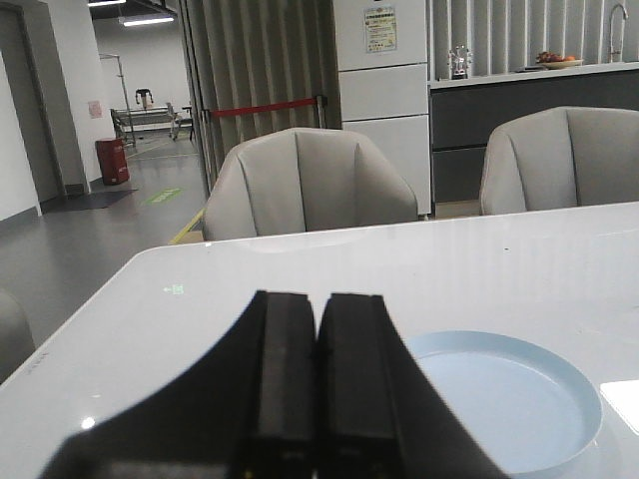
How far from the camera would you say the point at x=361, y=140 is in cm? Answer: 121.0
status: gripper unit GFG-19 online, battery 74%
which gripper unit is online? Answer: GFG-19
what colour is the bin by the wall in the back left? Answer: Red
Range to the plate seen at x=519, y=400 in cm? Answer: 41.1
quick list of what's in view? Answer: A table with a plate on it, padded chairs, a curtain, cabinets, a counter with a tap, a bin and the dark gripper fingers.
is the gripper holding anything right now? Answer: No, the gripper isn't visibly holding anything.
